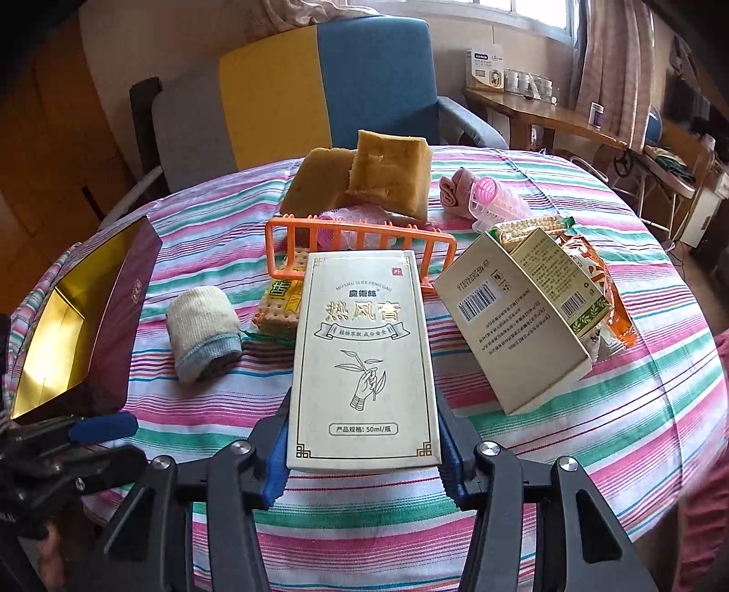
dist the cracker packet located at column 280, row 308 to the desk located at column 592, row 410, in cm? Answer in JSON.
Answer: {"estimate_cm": 23.6}
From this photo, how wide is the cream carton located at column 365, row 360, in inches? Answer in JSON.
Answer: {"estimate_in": 1.9}
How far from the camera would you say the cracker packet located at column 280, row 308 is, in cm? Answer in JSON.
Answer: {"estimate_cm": 19.8}
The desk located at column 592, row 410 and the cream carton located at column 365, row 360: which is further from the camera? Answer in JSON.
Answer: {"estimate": "desk"}
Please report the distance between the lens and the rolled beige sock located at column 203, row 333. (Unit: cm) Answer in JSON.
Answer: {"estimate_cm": 17.3}
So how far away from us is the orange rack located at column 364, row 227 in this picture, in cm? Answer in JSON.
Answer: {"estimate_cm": 18.1}
